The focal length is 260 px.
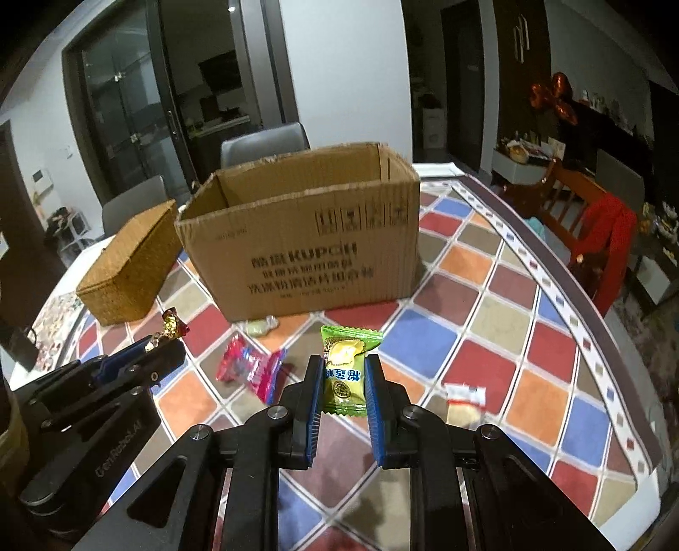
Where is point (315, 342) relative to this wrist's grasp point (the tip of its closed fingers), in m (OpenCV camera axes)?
(-0.032, 0.018, 0.150)

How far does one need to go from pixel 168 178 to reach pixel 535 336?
1970mm

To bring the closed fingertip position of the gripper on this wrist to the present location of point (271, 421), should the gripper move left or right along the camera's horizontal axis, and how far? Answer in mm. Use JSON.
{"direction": "left", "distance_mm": 23}

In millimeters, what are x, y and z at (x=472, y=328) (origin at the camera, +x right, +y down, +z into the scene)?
(144, 41, 266)

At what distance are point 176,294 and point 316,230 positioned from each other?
29.4 cm

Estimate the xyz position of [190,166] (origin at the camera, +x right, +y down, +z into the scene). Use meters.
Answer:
(-0.958, -0.783, 1.296)

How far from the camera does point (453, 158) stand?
9.104ft

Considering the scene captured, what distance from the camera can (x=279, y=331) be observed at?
0.968 feet

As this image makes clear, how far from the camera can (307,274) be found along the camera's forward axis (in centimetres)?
26.2

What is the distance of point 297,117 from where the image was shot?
111.3cm

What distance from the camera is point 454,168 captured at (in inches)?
24.15

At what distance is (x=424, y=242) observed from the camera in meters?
0.383

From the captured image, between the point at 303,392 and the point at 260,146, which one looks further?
the point at 260,146

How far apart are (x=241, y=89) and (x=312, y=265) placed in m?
3.755

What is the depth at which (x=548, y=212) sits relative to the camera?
0.601 meters

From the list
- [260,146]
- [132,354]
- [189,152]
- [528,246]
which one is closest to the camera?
[132,354]

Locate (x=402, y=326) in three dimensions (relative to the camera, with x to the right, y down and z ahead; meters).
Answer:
(0.065, 0.038, 0.281)

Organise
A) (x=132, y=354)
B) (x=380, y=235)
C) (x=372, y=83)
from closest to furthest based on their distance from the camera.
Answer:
1. (x=132, y=354)
2. (x=380, y=235)
3. (x=372, y=83)

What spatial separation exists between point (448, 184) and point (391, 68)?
963 millimetres

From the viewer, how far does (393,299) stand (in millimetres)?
309

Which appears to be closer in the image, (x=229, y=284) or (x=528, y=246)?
(x=229, y=284)

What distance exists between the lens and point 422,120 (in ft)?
9.059

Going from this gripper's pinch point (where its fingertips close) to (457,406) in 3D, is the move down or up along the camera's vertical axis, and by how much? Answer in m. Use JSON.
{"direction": "down", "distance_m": 0.065}

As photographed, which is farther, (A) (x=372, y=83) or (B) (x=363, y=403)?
(A) (x=372, y=83)

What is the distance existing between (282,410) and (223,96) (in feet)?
13.185

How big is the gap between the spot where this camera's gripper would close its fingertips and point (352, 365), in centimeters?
2.0

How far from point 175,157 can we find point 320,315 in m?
1.691
